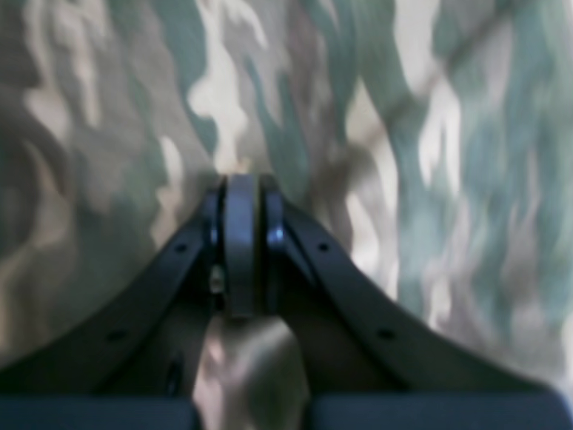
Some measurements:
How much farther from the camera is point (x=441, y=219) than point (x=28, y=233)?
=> About 33 millimeters
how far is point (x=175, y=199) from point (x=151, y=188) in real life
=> About 10 millimeters
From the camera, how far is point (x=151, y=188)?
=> About 123 millimeters
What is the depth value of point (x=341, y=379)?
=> About 68 millimeters
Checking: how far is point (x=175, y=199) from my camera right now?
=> About 125 millimeters
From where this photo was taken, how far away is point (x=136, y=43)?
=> About 122 millimeters
